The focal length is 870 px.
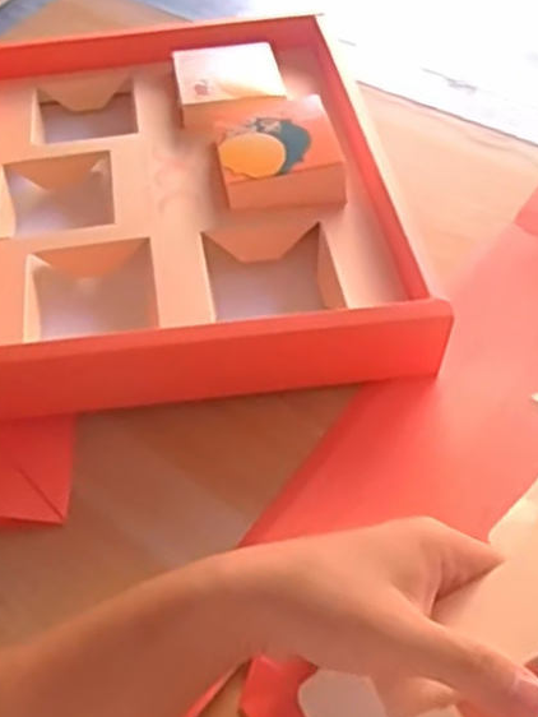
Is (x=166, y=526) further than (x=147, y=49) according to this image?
No

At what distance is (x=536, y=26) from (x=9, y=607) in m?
2.14

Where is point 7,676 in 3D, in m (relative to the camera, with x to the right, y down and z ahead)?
(-0.118, 0.141, 0.406)

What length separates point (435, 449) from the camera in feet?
1.84

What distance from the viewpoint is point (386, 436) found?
56.3 centimetres

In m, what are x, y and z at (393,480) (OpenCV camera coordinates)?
(0.072, 0.070, 0.547)

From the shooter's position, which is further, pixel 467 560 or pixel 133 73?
pixel 133 73

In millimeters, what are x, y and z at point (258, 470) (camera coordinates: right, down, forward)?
(-8, 66, 552)

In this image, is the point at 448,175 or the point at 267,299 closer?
the point at 267,299

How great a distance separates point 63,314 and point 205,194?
5.53 inches

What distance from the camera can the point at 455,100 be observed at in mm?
2014

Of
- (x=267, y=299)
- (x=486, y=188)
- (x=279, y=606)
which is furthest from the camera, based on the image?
(x=486, y=188)

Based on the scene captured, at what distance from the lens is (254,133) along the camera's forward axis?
641 millimetres

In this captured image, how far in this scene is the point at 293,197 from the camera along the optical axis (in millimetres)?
624

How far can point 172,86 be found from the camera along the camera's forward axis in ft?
2.33

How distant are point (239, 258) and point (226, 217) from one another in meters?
0.03

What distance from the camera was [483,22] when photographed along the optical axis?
222.7 cm

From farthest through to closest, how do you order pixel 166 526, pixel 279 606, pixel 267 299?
1. pixel 267 299
2. pixel 166 526
3. pixel 279 606

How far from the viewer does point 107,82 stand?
755 mm

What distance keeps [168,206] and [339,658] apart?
0.35 meters

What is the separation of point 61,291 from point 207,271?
0.11 metres

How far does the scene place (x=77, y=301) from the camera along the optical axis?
613mm

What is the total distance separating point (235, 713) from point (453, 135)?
47.9 centimetres
